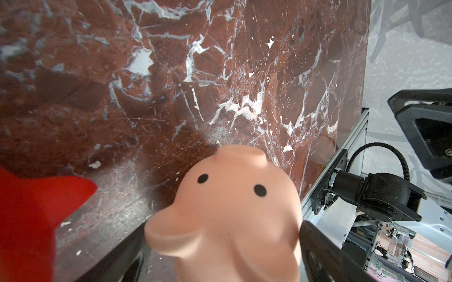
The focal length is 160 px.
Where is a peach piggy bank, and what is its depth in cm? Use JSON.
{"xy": [228, 228], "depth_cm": 8.2}
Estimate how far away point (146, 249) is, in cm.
8.7
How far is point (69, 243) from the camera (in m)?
0.114
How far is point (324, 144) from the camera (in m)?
0.376
